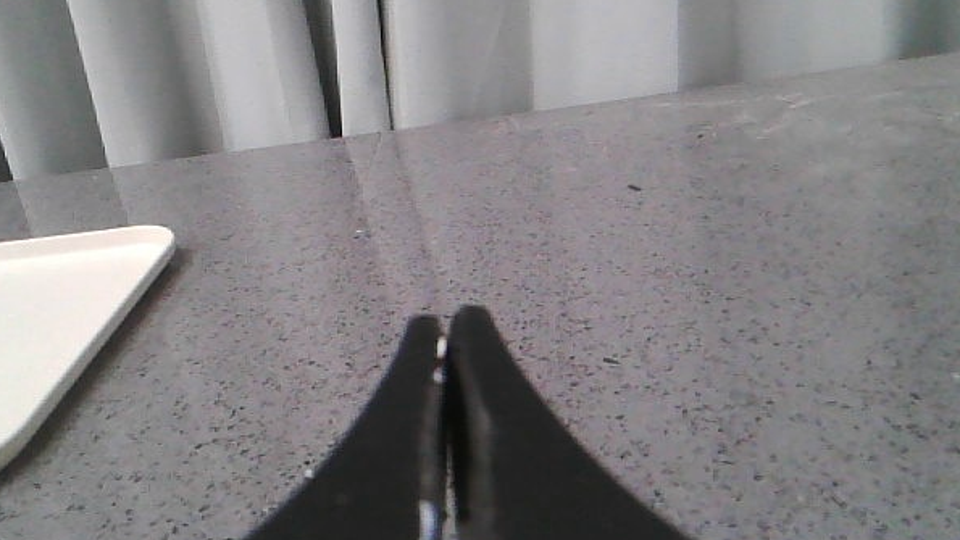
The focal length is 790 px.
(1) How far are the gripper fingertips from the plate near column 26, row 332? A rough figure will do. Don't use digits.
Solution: Three hundred fifty millimetres
